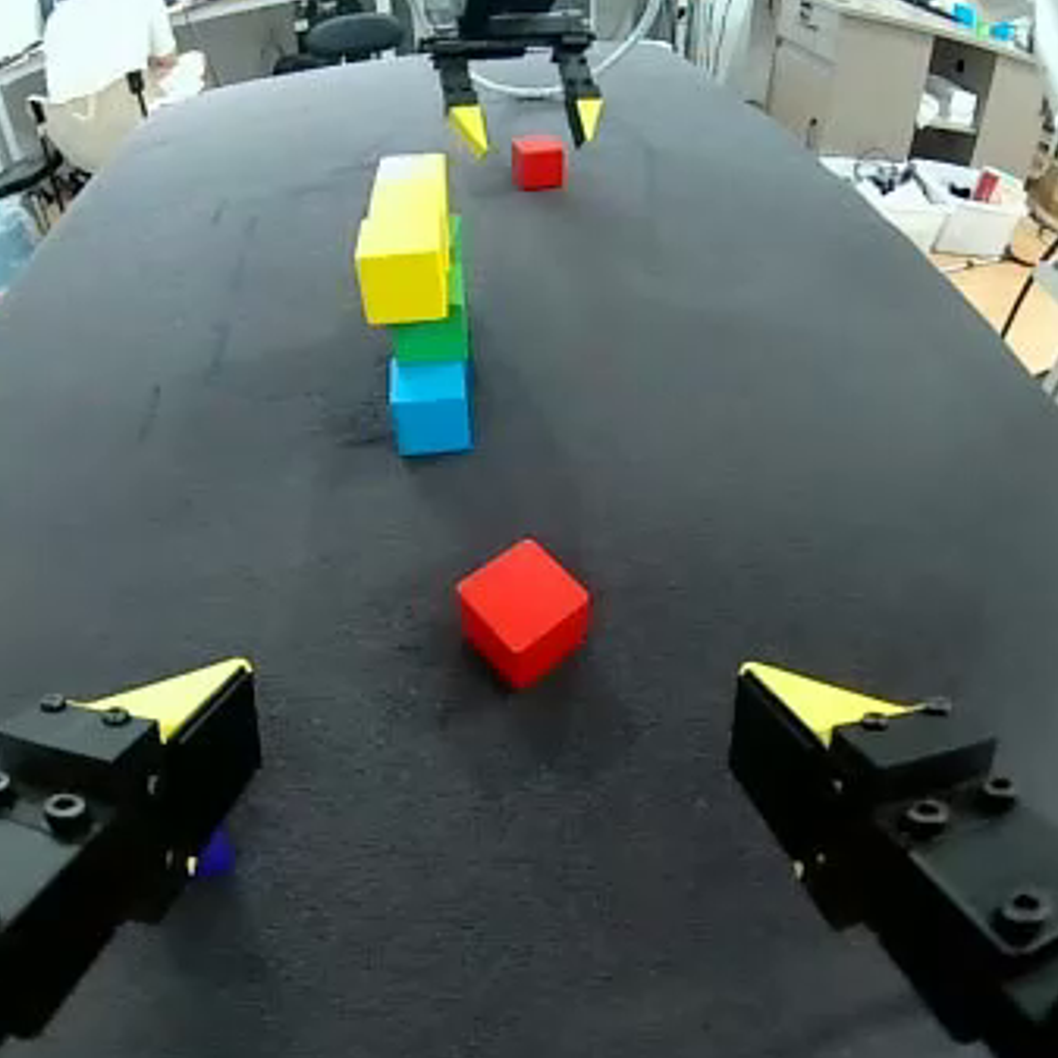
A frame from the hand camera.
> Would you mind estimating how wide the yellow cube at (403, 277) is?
3.0 cm
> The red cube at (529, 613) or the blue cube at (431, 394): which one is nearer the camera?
the red cube
